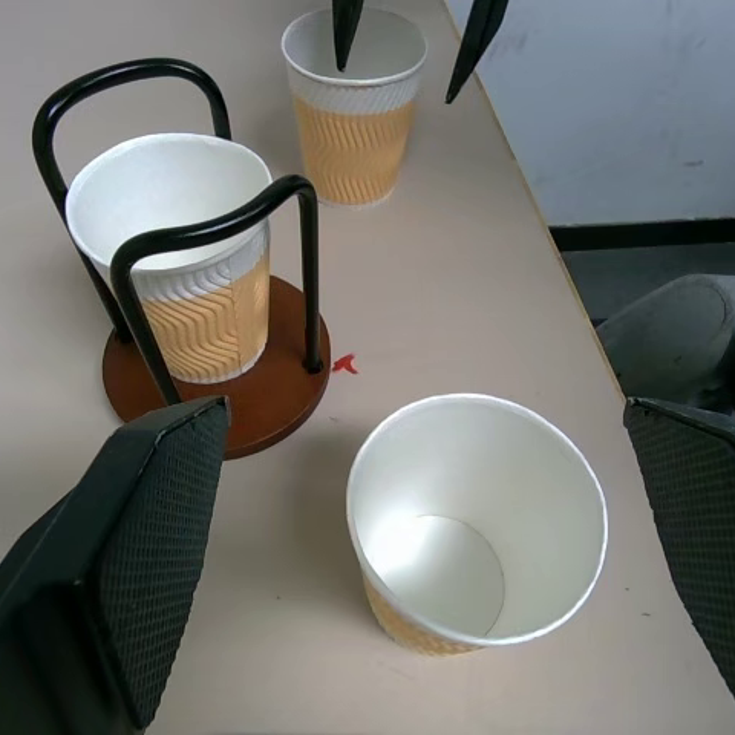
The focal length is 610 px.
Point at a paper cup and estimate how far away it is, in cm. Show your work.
Location: (354, 114)
Edge pixels: (295, 111), (414, 103)
Size in the image = sqrt((414 - 295)^2 + (111 - 103)^2) = 119 px
True size ≈ 6.1 cm
Depth = focal length * true size / size in the image = 610 * 6.1 / 119 = 31.3 cm
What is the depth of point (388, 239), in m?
0.340
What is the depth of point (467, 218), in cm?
35.2
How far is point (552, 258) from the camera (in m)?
0.337
